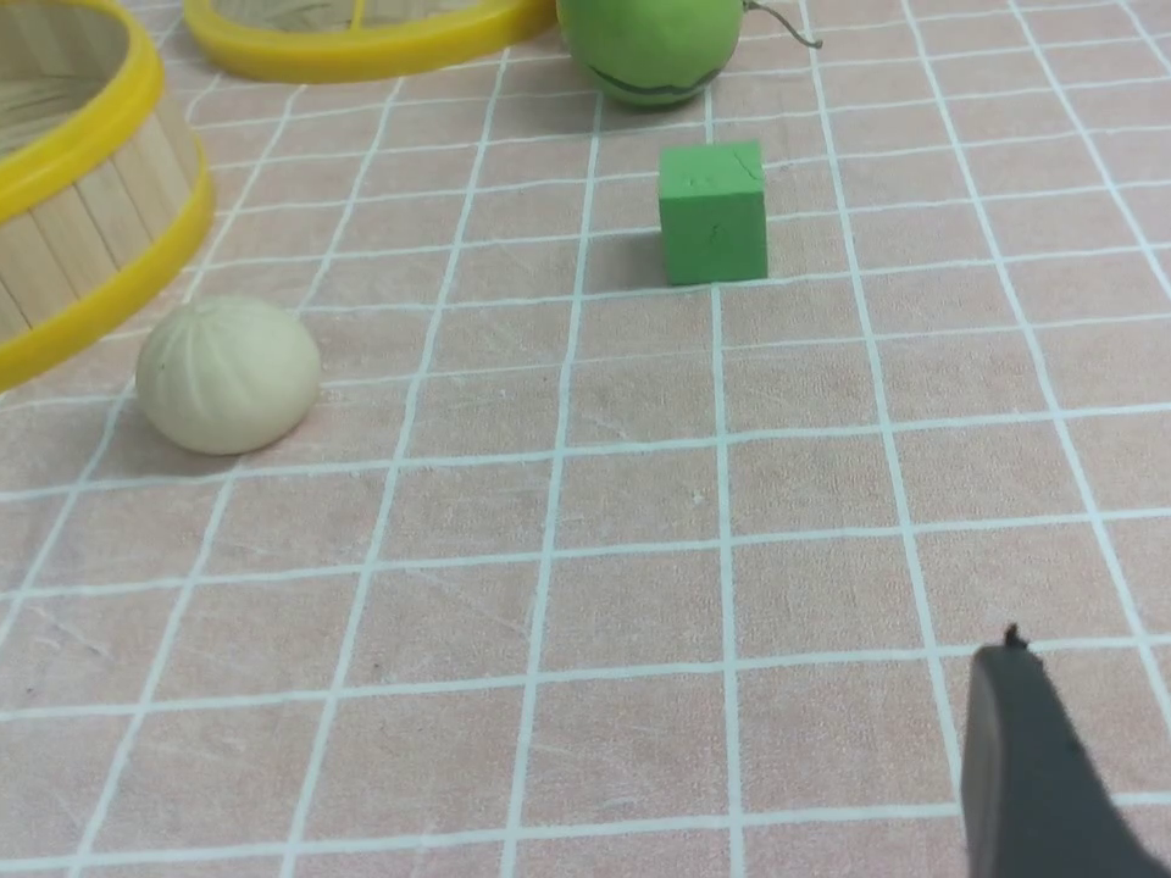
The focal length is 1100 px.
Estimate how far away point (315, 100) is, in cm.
51.2
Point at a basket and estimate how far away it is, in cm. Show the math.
Location: (278, 40)
Endpoints: (196, 42), (519, 42)
Size in the image = 519 − 196 = 323 px
Physical size ≈ 15.9 cm
Distance from the camera = focal length × physical size / size in the image = 1100 × 15.9 / 323 = 54.1 cm
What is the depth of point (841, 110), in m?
0.459
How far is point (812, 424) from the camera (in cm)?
32.4
